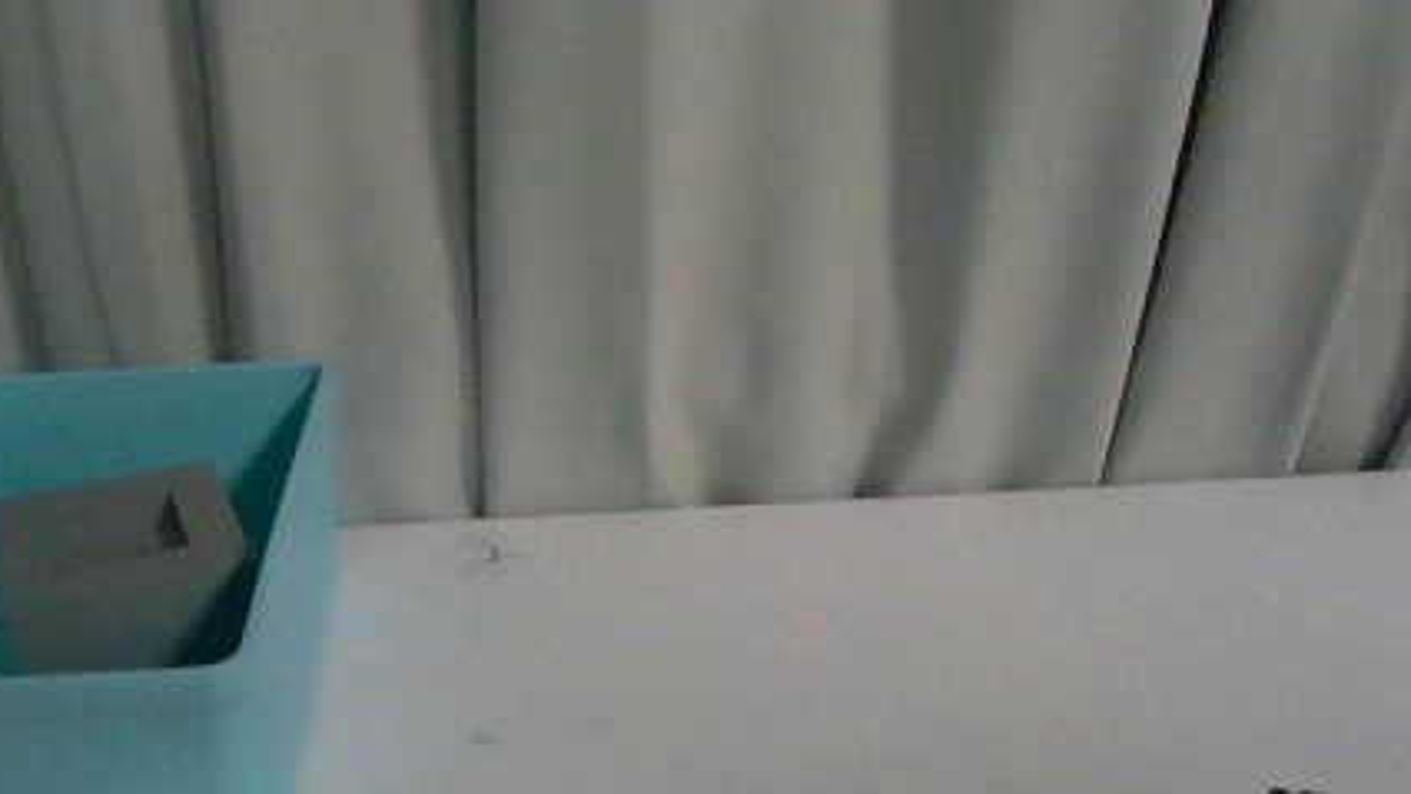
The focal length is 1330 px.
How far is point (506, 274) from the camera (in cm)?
58.9
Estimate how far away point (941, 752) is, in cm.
51.3
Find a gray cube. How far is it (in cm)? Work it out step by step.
Position in the image: (114, 566)
Endpoints: (2, 599), (246, 550)
Size in the image = √((246 - 2)² + (599 - 550)²) = 249 px
True size ≈ 8.5 cm
Distance = focal length · true size / size in the image = 1330 · 8.5 / 249 = 45.4 cm
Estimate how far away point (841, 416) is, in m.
0.665
